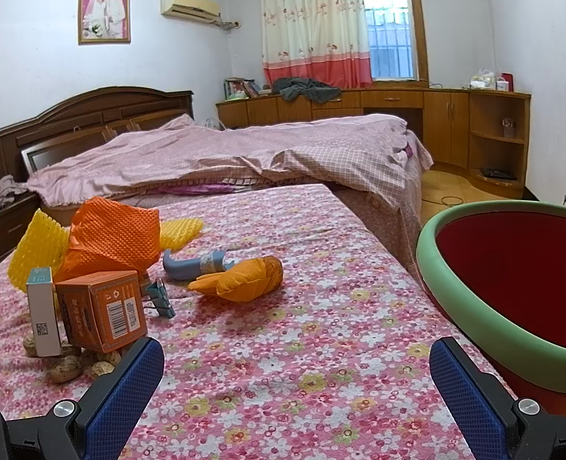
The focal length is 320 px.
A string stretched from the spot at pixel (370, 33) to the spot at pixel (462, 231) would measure 353.5 centimeters.
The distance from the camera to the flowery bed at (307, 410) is 13.2 centimeters.
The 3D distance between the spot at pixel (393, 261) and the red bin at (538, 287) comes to 22.5 centimeters.
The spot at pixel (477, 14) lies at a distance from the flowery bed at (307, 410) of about 368.5 centimeters.
